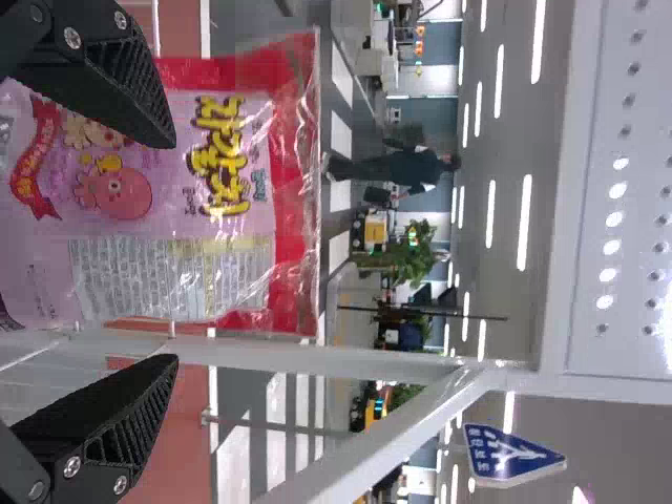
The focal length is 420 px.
**Question:** Distance from camera: which is greater, the spot at column 147, row 58 or the spot at column 226, row 88?
**Answer:** the spot at column 226, row 88

**Question:** Under 27 cm from the camera, the spot at column 413, row 423?
**Answer:** yes

**Question:** the depth at the spot at column 610, row 212?
**Answer:** 23.1 cm

**Question:** Say whether the spot at column 570, row 373 is located less than 10 cm from the camera that shot this.
**Answer:** no

**Question:** is the spot at column 284, row 266 closer than 60 cm to the camera
**Answer:** yes

**Question:** distance the spot at column 610, row 212 and the spot at column 226, row 88
**Answer:** 22.5 cm

**Question:** What's the depth to the spot at column 628, row 176?
**Answer:** 22.6 cm

